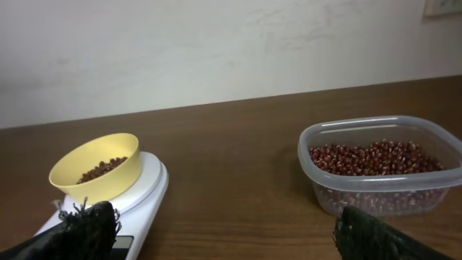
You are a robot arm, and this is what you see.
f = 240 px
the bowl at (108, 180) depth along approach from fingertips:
16.4cm
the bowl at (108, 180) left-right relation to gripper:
left
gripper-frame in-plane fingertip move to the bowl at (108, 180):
left by 15.0cm, down by 10.6cm
